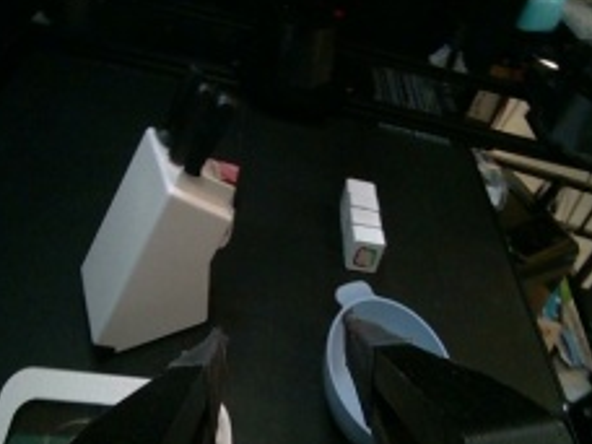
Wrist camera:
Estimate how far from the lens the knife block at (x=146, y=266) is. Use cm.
33.4 cm.
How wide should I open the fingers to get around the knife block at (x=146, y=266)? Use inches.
4.1 in or so.
